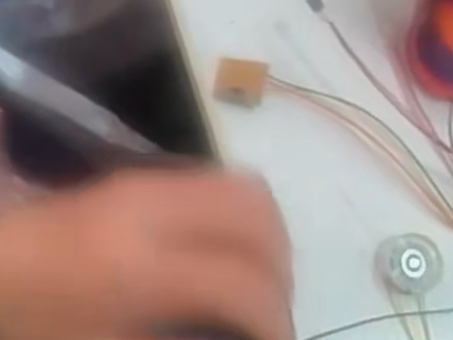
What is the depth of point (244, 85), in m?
0.36
